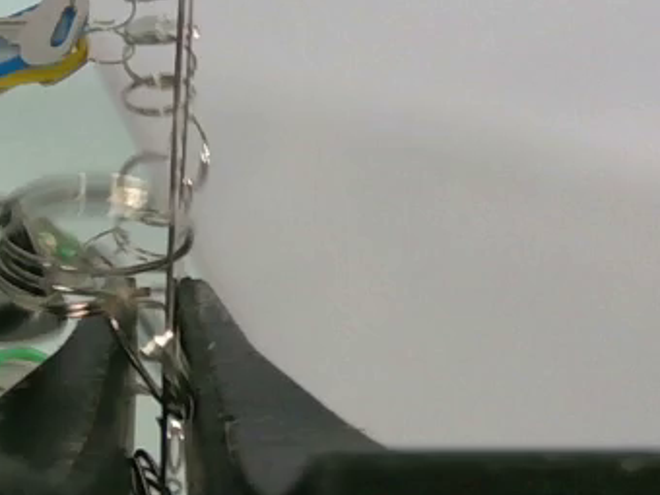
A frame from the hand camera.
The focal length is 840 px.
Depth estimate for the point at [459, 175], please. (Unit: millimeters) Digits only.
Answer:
634
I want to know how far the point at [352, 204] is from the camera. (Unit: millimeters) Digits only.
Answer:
669
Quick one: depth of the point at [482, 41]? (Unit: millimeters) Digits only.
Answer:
607
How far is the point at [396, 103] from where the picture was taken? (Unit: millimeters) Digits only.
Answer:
638
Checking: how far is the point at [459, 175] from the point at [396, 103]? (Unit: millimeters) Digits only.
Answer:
69
